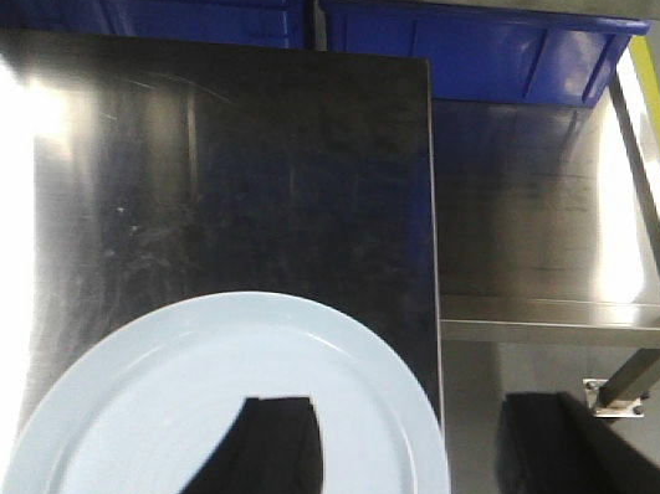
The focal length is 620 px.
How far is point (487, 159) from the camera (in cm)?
100.3
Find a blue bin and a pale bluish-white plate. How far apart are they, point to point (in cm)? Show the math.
Blue bin: at (490, 55), depth ≈ 99.0 cm
Pale bluish-white plate: at (133, 418), depth ≈ 28.8 cm
Gap across the image ≈ 49.7 cm
Depth gap = 99.0 - 28.8 = 70.2 cm
Total distance = √(gap across the image² + depth gap²) = √(49.7² + 70.2²) = 86.0 cm
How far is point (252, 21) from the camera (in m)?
0.90
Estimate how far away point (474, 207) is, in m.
0.94
